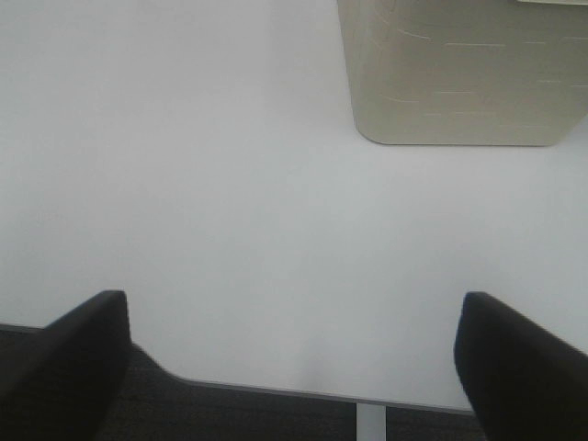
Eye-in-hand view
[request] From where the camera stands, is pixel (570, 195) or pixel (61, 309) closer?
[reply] Pixel (61, 309)
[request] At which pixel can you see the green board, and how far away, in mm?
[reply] I don't see a green board.
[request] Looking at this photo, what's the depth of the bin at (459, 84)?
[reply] 349 millimetres
